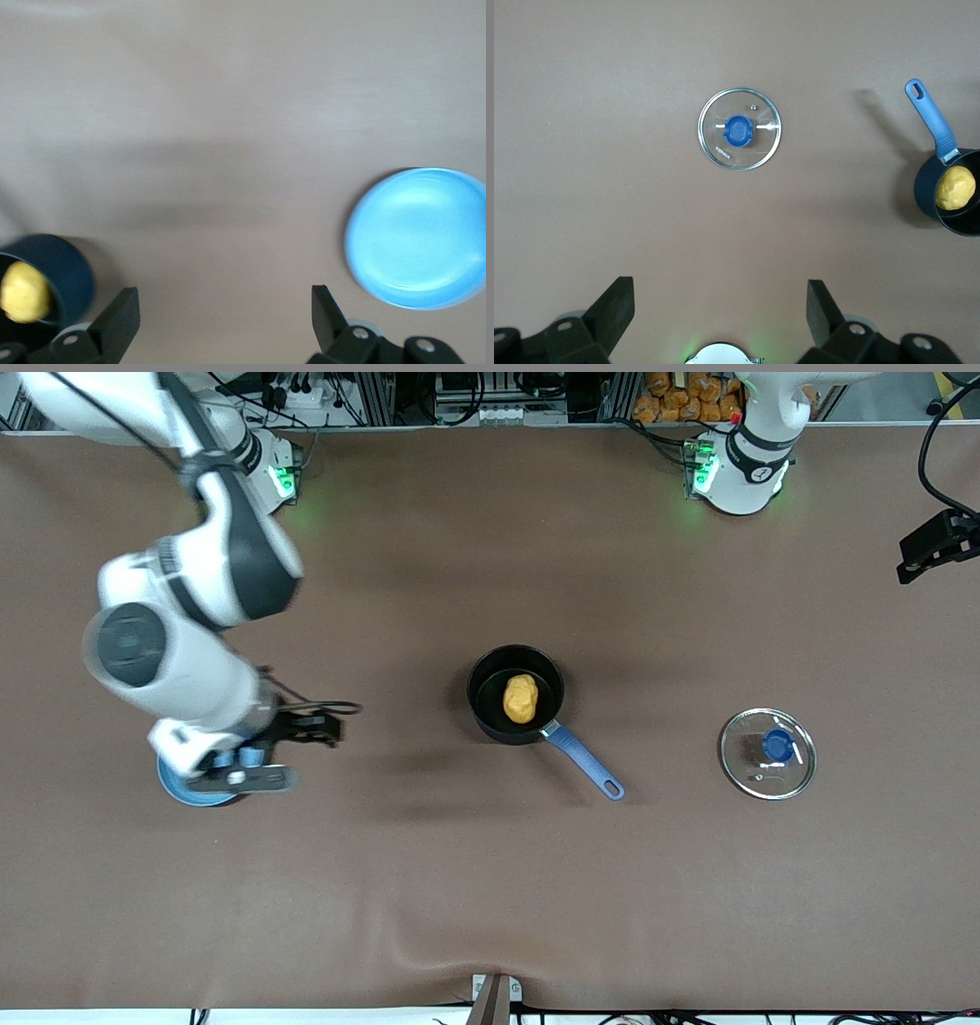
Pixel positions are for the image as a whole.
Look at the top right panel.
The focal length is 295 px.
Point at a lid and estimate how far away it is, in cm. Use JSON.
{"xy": [740, 130], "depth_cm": 55.7}
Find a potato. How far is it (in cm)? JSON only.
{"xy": [956, 189], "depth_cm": 56.1}
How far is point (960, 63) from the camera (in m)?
0.58
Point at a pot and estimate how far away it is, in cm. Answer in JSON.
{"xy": [927, 182], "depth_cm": 57.5}
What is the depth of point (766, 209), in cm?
65.0
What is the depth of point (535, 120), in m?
0.63
